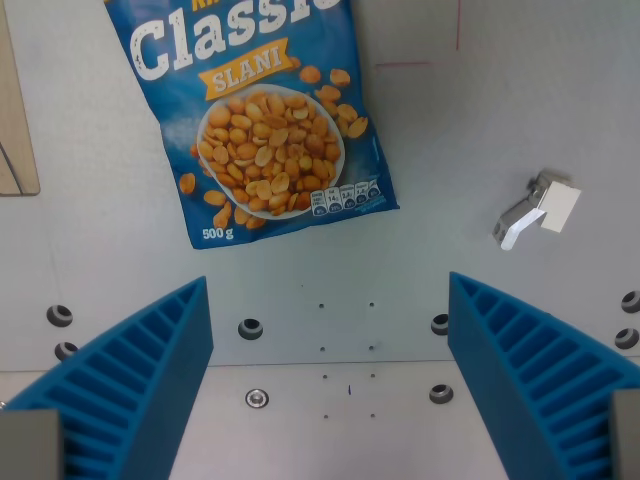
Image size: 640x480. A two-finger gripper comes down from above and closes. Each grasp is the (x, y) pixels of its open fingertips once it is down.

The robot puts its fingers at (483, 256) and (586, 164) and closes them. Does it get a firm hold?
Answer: Yes

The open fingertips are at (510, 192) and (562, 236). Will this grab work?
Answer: Yes

